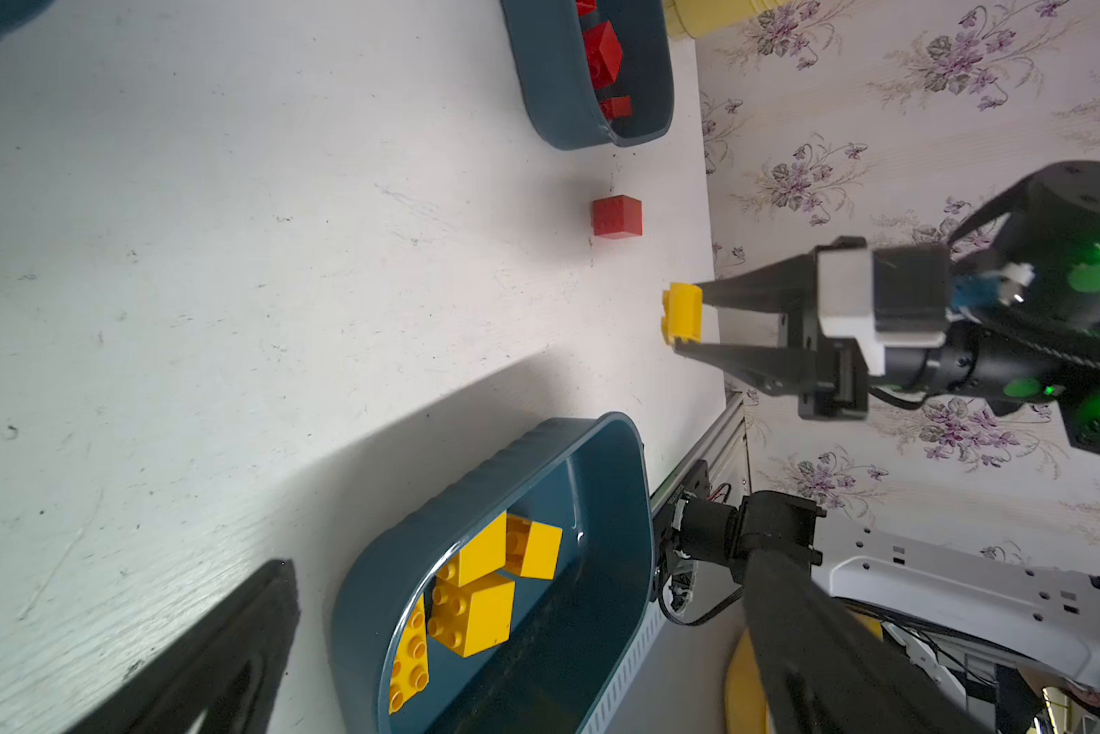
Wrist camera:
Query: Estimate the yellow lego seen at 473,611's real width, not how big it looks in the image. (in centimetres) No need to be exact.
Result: roughly 5 cm
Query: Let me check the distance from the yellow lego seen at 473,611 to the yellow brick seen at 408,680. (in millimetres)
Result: Roughly 47 mm in a straight line.
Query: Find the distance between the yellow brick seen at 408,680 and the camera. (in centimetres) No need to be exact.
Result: Maybe 26 cm.
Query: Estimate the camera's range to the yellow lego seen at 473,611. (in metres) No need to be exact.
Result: It's roughly 0.27 m from the lens.
